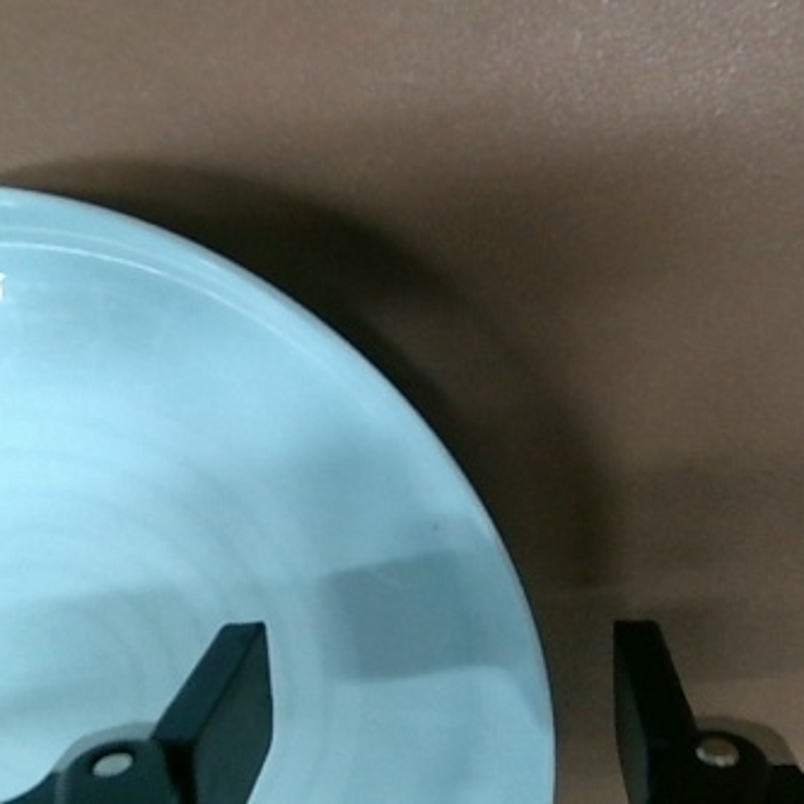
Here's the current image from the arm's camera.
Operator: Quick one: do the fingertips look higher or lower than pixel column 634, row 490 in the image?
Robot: Lower
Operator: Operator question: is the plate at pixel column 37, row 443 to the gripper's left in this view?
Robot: Yes
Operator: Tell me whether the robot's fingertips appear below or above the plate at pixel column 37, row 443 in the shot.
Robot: Below
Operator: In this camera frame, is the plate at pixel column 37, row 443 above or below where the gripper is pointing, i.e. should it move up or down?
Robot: Up
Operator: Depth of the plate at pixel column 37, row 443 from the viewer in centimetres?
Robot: 16cm
